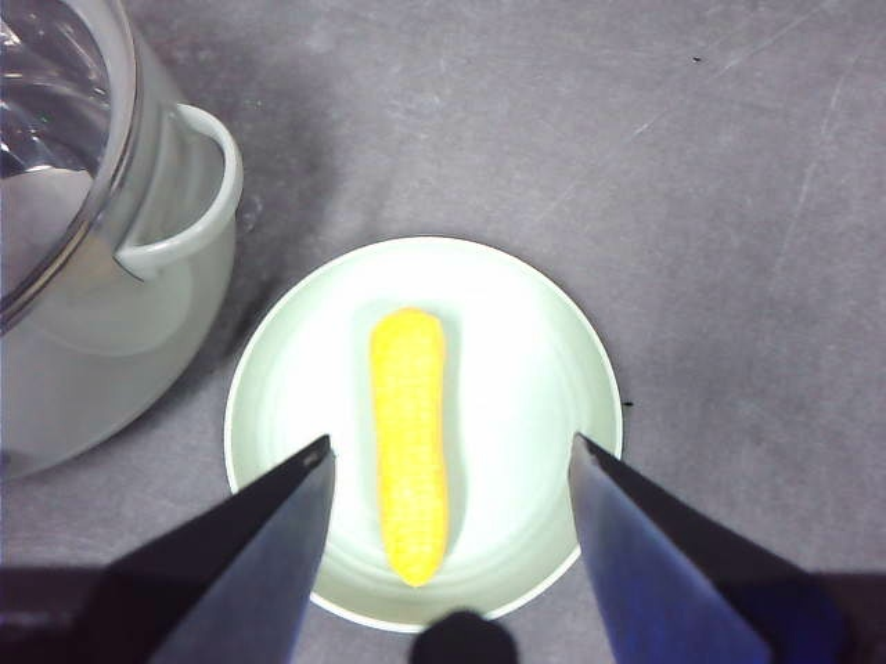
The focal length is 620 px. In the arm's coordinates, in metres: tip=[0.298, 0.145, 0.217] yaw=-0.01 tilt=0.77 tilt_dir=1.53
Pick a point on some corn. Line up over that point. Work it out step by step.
Corn: pixel (411, 443)
Spot straight below the gripper: (437, 527)
Error right in the image ≈ -0.013 m
Error up in the image ≈ 0.038 m
Image right, in the arm's axes = (cos(yaw), sin(yaw)) = (cos(-0.01), sin(-0.01)) = (1.000, -0.010)
Image up, in the arm's axes = (-sin(yaw), cos(yaw)) = (0.010, 1.000)
Move = error right × image right + error up × image up = -0.013 × (1.000, -0.010) + 0.038 × (0.010, 1.000) = (-0.013, 0.038) m
Goal = tip + move = (0.298, 0.145) + (-0.013, 0.038) = (0.285, 0.183) m
Distance to move = √((-0.013)² + 0.038²) = 0.040 m
Lined up before moving (within 0.02 m)? 0.040 ≥ 0.02, so no
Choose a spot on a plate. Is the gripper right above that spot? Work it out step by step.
Plate: pixel (554, 347)
Spot straight below the gripper: (437, 527)
Error right in the image ≈ 0.063 m
Error up in the image ≈ 0.098 m
Image right, in the arm's axes = (cos(yaw), sin(yaw)) = (cos(-0.01), sin(-0.01)) = (1.000, -0.010)
Image up, in the arm's axes = (-sin(yaw), cos(yaw)) = (0.010, 1.000)
Move = error right × image right + error up × image up = 0.063 × (1.000, -0.010) + 0.098 × (0.010, 1.000) = (0.064, 0.097) m
Goal = tip + move = (0.298, 0.145) + (0.064, 0.097) = (0.362, 0.242) m
Distance to move = √(0.064² + 0.097²) = 0.116 m
Lined up (within 0.02 m)? 0.116 ≥ 0.02, so no
